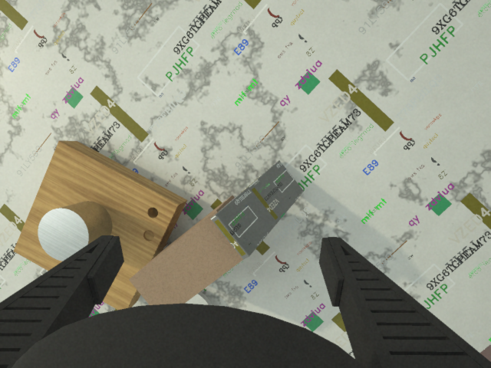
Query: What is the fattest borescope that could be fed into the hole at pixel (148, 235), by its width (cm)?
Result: 1.1
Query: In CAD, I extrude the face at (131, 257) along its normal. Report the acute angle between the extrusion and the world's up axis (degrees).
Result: 0
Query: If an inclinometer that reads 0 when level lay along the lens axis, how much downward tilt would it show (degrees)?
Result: 81
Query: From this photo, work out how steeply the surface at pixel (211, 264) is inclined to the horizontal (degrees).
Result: 0
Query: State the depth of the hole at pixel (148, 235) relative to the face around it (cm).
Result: 0.4
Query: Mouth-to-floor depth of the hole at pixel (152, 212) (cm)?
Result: 1.4
